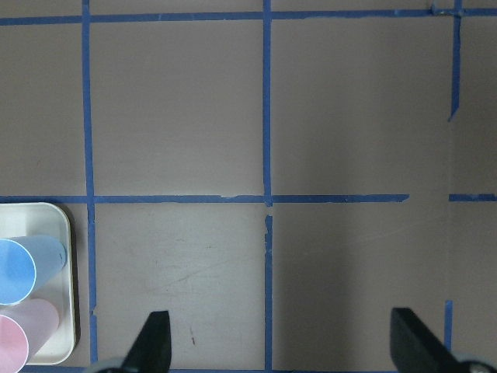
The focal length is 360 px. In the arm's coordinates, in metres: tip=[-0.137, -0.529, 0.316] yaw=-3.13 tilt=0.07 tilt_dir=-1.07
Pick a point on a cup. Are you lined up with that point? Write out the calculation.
Cup: pixel (28, 322)
Spot straight below the gripper: (268, 219)
Gap right in the picture ≈ -0.291 m
Gap up in the picture ≈ -0.115 m
Picture right, in the arm's axes = (cos(yaw), sin(yaw)) = (cos(-3.13), sin(-3.13)) = (-1.000, -0.012)
Picture up, in the arm's axes = (-sin(yaw), cos(yaw)) = (0.012, -1.000)
Move = gap right × picture right + gap up × picture up = -0.291 × (-1.000, -0.012) + (-0.115) × (0.012, -1.000) = (0.290, 0.118) m
New position = tip + move = (-0.137, -0.529) + (0.290, 0.118) = (0.153, -0.411) m
Length of the move = √(0.290² + 0.118²) = 0.313 m
Lined up (within 0.02 m)? 0.313 ≥ 0.02, so no
